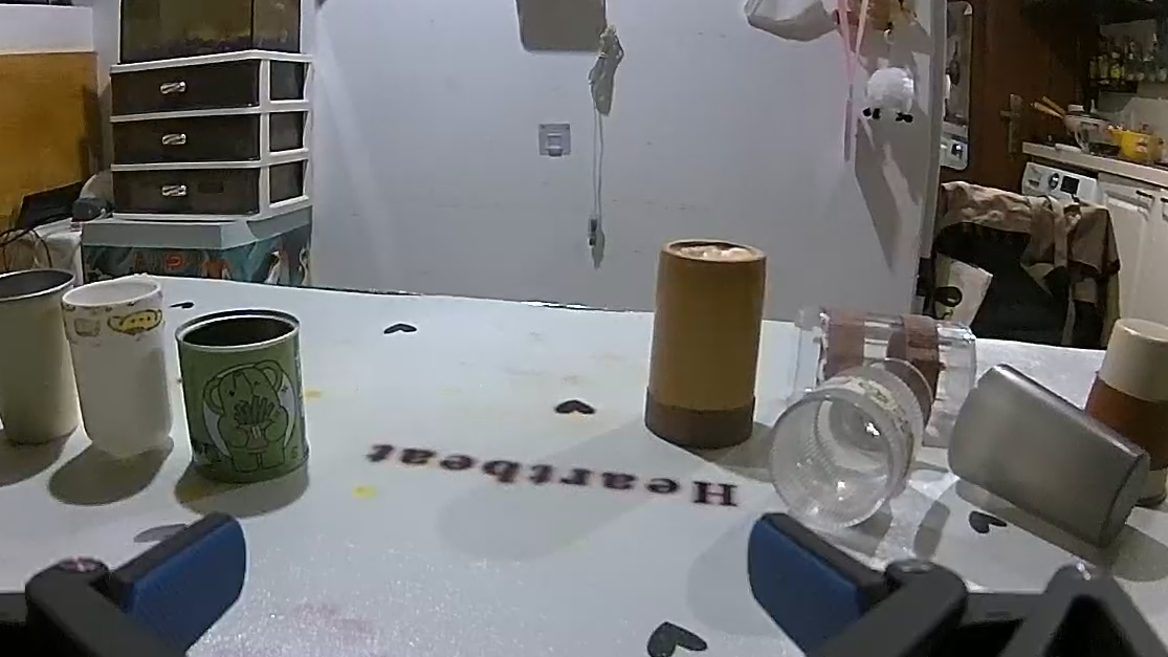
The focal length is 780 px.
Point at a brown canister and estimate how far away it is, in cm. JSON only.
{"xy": [704, 345], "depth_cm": 46.1}
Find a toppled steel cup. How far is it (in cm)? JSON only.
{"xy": [1047, 465], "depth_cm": 35.3}
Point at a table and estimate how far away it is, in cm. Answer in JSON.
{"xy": [487, 628], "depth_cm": 30.9}
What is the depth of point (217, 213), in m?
1.266
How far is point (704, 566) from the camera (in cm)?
35.2
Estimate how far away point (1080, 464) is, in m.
0.333
